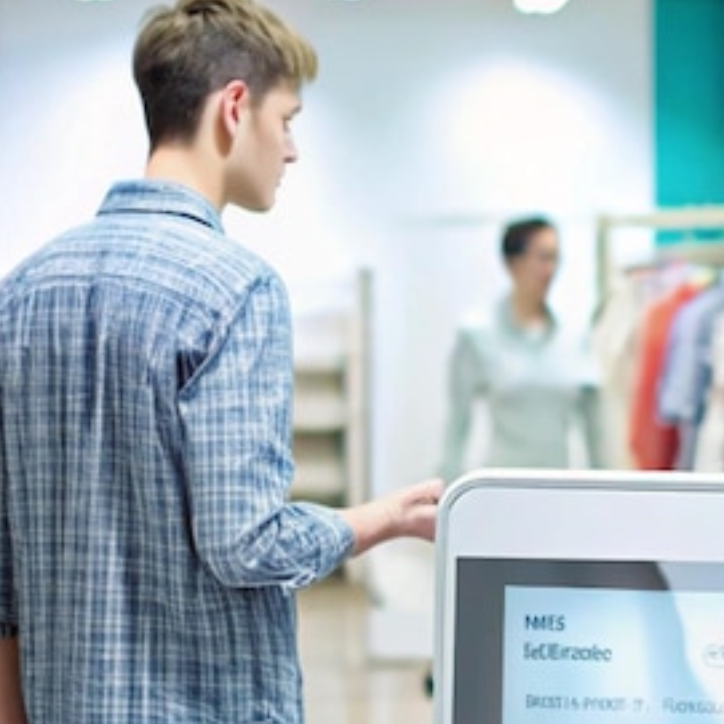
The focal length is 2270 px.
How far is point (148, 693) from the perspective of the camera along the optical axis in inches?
95.5

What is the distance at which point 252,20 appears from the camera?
2628 mm

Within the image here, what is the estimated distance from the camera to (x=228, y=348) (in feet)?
7.99

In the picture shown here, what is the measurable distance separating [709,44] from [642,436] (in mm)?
6689

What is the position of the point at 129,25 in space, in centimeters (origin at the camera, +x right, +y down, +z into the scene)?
(-136, -197, 1346)

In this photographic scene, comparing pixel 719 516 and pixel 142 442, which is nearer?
pixel 719 516

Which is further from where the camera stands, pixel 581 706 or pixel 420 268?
pixel 420 268

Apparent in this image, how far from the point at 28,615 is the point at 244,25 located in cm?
71

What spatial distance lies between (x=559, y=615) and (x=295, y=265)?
11765 millimetres

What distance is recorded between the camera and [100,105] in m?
13.4

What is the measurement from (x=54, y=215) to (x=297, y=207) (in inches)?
56.0

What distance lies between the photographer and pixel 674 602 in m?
1.67

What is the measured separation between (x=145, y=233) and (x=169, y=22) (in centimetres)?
28

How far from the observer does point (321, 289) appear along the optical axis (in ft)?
43.5

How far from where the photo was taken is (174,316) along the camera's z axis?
243cm

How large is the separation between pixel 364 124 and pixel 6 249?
2.28 m

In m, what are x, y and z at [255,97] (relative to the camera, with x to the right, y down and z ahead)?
(-0.12, -0.31, 2.65)

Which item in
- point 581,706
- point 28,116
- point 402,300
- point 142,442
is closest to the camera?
point 581,706

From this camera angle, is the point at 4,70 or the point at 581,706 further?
the point at 4,70

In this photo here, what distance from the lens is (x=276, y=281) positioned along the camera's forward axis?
251 cm

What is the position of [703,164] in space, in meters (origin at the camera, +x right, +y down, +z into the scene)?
(2.07, -1.20, 13.73)

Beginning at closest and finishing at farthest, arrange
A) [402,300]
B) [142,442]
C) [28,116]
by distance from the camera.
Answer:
[142,442]
[402,300]
[28,116]

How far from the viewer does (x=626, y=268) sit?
8752 mm
